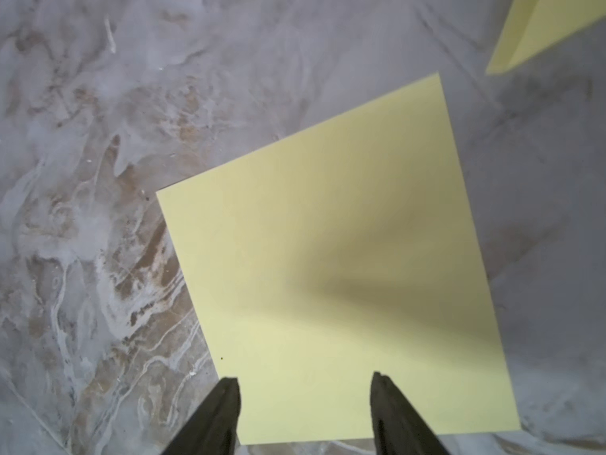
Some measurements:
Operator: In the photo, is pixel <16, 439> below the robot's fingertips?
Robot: Yes.
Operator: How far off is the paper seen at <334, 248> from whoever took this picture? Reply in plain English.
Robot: The z-distance from the camera to the paper seen at <334, 248> is 0.126 m.
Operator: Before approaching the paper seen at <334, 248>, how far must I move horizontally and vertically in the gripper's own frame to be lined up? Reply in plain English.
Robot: The in-plane displacement from the gripper axis to the paper seen at <334, 248> amounts to 0.012 m right and 0.027 m up.
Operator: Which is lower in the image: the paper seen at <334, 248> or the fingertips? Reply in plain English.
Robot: The fingertips are lower in the image.
